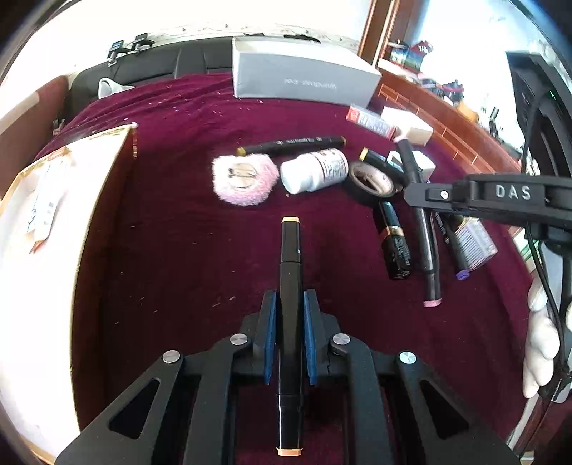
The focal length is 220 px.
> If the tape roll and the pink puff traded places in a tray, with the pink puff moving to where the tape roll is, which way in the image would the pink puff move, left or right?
right
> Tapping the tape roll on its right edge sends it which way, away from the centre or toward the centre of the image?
toward the centre
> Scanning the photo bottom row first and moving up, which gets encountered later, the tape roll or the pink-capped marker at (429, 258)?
the tape roll
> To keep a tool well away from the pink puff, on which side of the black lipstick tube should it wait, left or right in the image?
right
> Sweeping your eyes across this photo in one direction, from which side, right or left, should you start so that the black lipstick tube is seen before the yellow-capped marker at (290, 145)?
right
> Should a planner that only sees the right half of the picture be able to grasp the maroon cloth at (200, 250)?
no
